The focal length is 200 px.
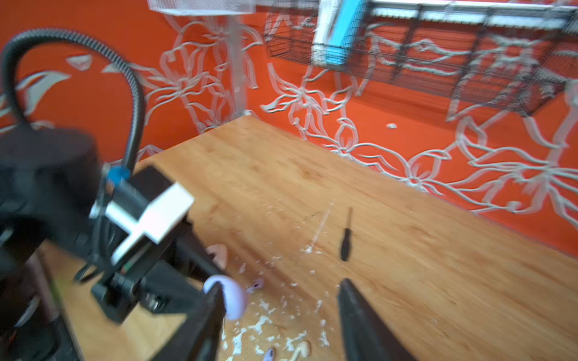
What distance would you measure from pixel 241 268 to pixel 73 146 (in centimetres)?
30.6

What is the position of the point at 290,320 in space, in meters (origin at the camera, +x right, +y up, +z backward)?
(0.014, -0.225, -0.332)

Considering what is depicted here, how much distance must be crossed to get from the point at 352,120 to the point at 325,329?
1.787 feet

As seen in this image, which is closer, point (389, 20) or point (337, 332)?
point (337, 332)

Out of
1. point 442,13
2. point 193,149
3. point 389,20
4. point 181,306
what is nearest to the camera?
point 181,306

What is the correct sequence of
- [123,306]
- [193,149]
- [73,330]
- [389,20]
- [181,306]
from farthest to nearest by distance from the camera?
[193,149] > [389,20] > [73,330] > [181,306] > [123,306]

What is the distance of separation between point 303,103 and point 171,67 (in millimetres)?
453

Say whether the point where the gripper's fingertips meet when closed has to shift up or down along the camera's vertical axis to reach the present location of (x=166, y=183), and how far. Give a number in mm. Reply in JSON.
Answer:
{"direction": "up", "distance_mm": 44}

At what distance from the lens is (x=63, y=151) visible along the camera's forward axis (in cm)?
17.8

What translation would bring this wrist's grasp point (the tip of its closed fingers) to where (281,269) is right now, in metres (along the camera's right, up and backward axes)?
(0.000, -0.123, -0.302)

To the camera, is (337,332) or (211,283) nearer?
(211,283)

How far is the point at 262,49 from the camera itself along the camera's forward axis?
0.753 m

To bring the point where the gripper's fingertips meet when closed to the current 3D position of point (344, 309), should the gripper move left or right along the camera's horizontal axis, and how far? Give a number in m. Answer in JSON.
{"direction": "right", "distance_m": 0.029}

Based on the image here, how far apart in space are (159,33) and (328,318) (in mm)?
798

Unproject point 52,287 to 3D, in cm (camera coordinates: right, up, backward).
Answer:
(-39.6, -18.4, -34.9)

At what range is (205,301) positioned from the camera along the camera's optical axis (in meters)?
0.078

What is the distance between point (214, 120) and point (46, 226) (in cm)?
72.5

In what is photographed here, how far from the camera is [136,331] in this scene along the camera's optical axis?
310 mm

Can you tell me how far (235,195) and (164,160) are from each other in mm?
281

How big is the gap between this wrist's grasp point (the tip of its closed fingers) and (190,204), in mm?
103

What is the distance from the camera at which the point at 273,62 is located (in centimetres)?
74.7

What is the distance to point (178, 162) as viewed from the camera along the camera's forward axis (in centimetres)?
63.3

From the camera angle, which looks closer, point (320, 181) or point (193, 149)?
point (320, 181)

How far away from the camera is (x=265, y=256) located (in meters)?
0.413

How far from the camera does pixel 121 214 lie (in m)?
0.149

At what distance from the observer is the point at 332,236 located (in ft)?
1.502

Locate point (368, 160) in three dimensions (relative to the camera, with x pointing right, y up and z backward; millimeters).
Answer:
(291, 45, -687)
